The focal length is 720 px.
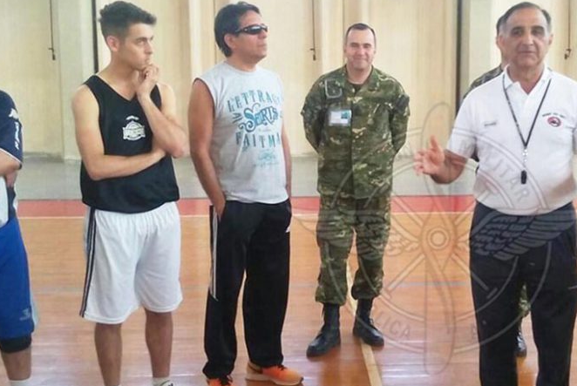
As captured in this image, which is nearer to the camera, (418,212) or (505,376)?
(505,376)

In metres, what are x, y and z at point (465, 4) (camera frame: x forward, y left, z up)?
(9.79, -2.40, 2.55)

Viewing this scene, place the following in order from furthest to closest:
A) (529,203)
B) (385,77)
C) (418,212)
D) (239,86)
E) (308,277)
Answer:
(418,212), (308,277), (385,77), (239,86), (529,203)

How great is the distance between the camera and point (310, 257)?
5.67 m

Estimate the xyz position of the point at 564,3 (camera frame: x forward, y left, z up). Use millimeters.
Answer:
(10286, -3905, 2679)

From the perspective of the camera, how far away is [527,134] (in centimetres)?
259

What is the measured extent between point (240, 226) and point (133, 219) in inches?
20.4

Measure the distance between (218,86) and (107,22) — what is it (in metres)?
0.54

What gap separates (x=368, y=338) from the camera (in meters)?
3.93

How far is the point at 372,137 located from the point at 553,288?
4.48ft

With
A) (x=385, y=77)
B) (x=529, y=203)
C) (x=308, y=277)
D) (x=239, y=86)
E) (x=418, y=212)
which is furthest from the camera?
(x=418, y=212)

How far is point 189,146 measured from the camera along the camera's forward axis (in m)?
3.16

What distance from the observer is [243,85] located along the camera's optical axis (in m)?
3.11

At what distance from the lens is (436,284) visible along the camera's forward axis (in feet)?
16.7

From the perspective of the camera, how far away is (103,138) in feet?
9.00

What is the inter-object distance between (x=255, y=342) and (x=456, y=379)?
98 centimetres

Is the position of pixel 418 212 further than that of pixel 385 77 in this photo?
Yes

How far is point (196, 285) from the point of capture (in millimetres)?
4989

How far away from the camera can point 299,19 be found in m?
10.2

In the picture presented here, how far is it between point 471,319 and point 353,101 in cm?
160

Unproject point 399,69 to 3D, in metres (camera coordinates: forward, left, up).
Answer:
(10.29, -1.58, 1.76)

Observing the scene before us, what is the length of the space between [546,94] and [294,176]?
6338 mm

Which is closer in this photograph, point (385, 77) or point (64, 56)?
point (385, 77)
